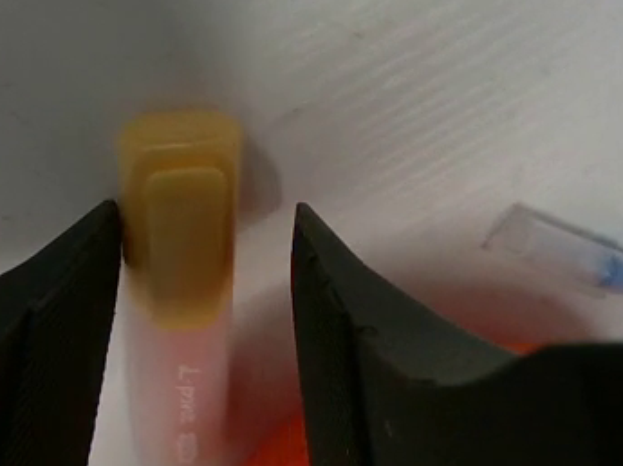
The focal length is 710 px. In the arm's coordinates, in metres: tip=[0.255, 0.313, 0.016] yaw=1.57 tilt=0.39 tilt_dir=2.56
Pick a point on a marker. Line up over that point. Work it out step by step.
Marker: pixel (177, 291)
Where the gripper would land: (203, 215)
Offset right in the image ~ -0.007 m
Offset up in the image ~ -0.009 m
Image right, in the arm's axes = (cos(yaw), sin(yaw)) = (cos(1.57), sin(1.57)) = (0.001, 1.000)
Image up, in the arm's axes = (-sin(yaw), cos(yaw)) = (-1.000, 0.001)
Move = offset right * image right + offset up * image up = -0.007 * (0.001, 1.000) + (-0.009) * (-1.000, 0.001) = (0.009, -0.007) m
Goal = tip + move = (0.255, 0.313) + (0.009, -0.007) = (0.264, 0.306) m
Length of the move = sqrt(0.009**2 + (-0.007)**2) = 0.011 m
Lined up already (within 0.02 m)? 0.011 < 0.02, so yes
